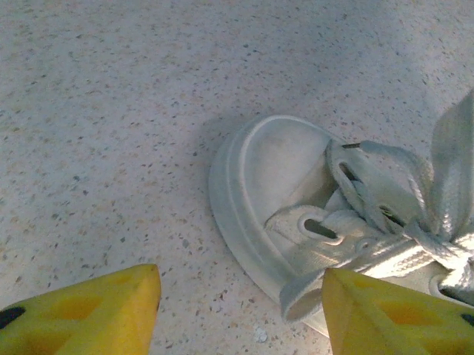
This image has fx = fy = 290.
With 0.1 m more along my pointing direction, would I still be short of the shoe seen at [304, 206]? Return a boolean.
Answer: False
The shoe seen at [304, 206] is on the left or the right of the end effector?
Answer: Right
